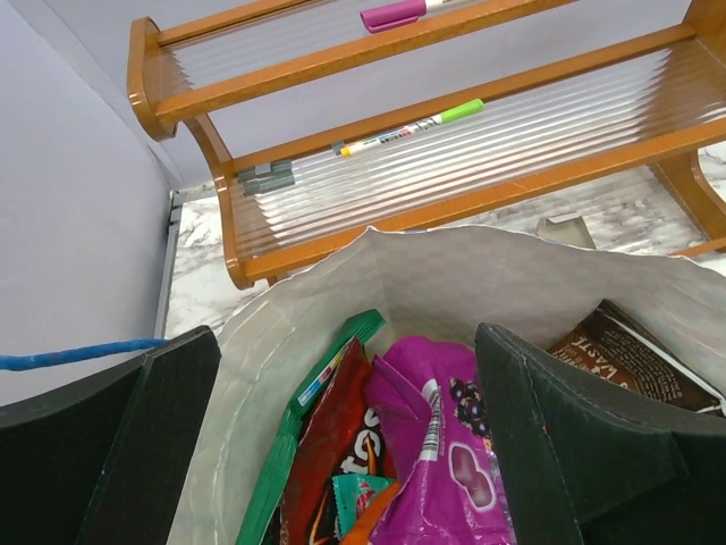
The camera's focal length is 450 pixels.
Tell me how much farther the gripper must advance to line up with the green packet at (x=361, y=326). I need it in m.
approximately 0.081 m
